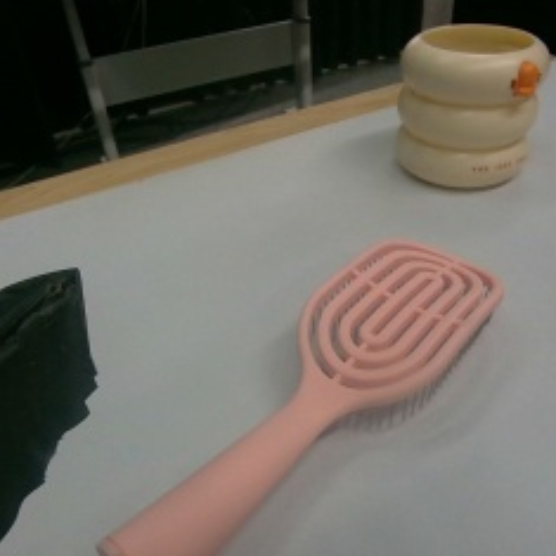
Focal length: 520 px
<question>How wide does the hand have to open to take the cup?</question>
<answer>9.5 centimeters.</answer>
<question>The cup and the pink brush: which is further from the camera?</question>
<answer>The cup.</answer>
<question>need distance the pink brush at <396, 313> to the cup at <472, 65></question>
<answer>19.0 centimeters.</answer>
